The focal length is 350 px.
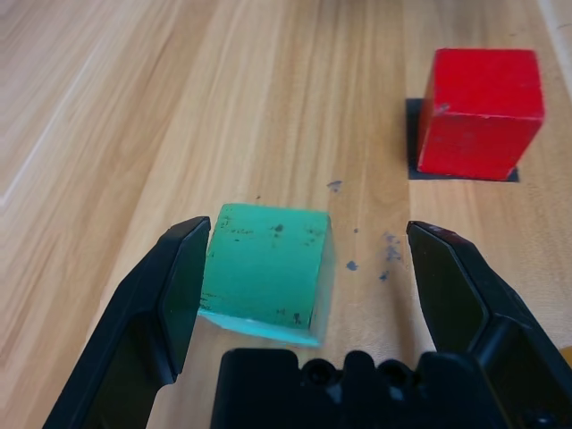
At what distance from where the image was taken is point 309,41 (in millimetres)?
244

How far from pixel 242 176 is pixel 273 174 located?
0.02m

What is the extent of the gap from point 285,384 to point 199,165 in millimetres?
161

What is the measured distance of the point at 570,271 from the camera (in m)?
0.15

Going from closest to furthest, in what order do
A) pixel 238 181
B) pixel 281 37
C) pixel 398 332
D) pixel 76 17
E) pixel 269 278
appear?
1. pixel 269 278
2. pixel 398 332
3. pixel 238 181
4. pixel 281 37
5. pixel 76 17

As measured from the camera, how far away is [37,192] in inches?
8.30

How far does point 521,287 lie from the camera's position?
14.5 cm

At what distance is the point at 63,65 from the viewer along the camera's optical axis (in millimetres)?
275

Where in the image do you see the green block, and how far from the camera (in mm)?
(266, 272), 118 mm

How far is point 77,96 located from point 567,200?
30.3 centimetres

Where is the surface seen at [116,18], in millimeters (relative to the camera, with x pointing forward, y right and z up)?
(298, -143, 168)

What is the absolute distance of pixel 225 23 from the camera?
27.0 cm

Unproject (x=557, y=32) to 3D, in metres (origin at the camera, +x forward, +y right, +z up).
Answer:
(0.216, 0.167, 0.113)

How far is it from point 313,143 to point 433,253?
0.357 feet

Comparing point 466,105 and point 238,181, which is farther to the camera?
point 238,181

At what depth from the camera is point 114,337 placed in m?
0.07

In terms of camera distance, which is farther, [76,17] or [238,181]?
[76,17]

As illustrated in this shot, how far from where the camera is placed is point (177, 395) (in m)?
0.14
